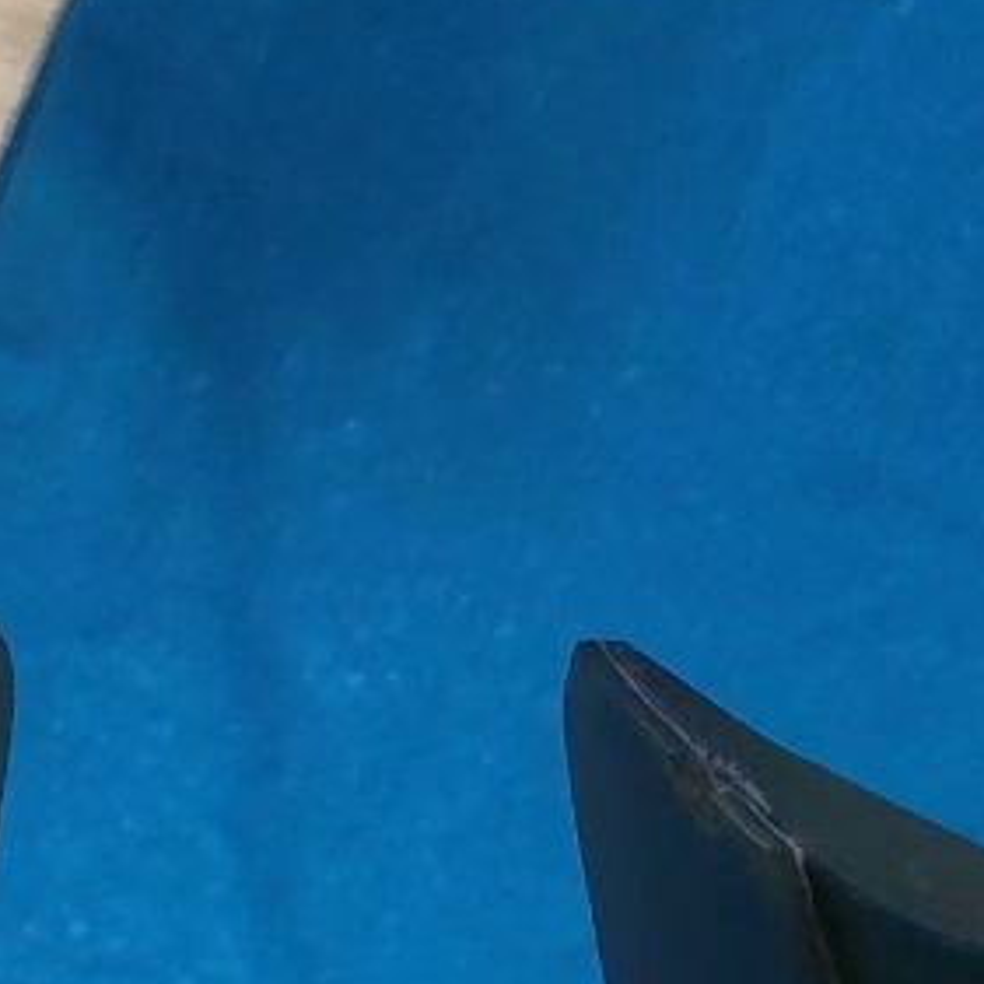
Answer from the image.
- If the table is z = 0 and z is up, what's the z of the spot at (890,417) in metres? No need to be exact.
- ~0.00 metres.
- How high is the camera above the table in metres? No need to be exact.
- ~0.18 metres.
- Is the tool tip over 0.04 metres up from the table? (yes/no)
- Yes.
